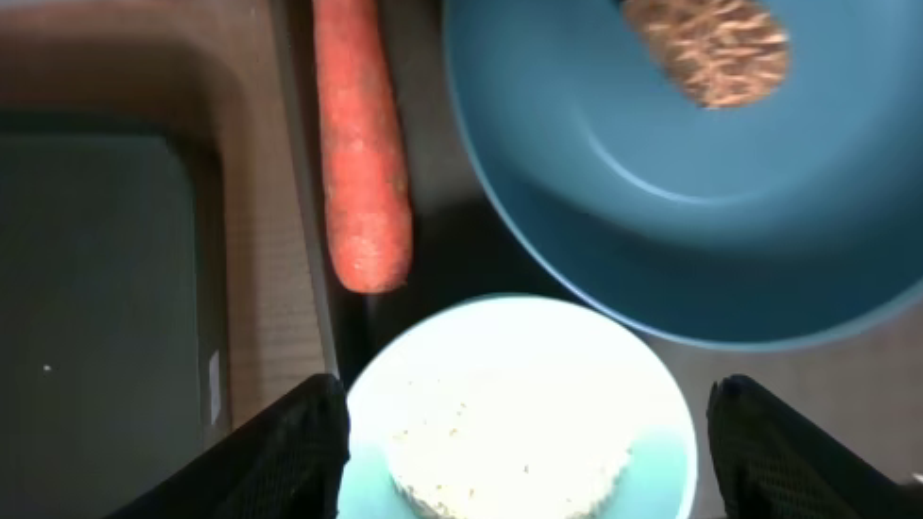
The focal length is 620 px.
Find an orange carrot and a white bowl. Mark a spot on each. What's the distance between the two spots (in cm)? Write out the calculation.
Orange carrot: pixel (359, 116), depth: about 20.2 cm
White bowl: pixel (514, 334), depth: about 20.7 cm
Offset in the image plane: about 8.9 cm
Depth offset = 20.7 - 20.2 = 0.5 cm
Straight-line distance = sqrt(offset in the image plane^2 + depth offset^2) = sqrt(8.9^2 + 0.5^2) = 8.9 cm
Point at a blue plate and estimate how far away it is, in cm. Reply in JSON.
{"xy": [752, 225], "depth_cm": 24.3}
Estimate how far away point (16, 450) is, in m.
0.224
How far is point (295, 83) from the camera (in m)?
0.220
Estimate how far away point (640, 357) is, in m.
0.198
